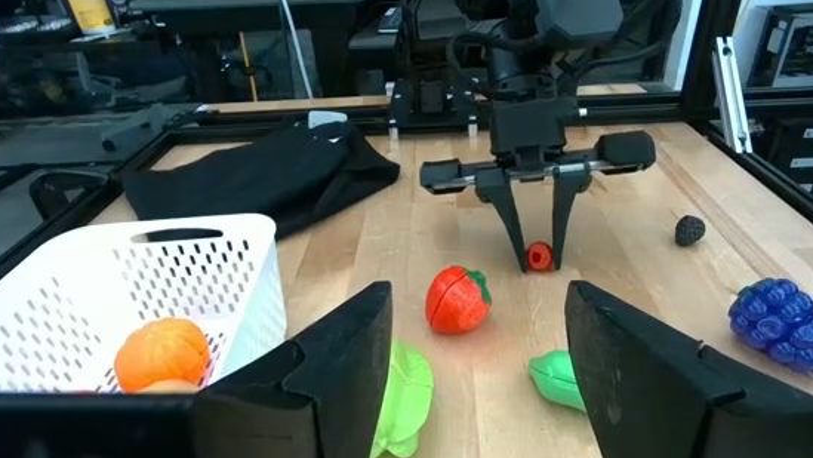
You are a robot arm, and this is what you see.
A tight bounding box around the light green fruit near column 409, row 390 must grow to also include the orange ball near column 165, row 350. Which side edge has to be pushed outward, the right or left one?
a: right b: left
b: left
Of the light green fruit near column 409, row 390 or the orange ball, which one would someone be wrong to call the one on the right in this photo?
a: the orange ball b: the light green fruit
a: the orange ball
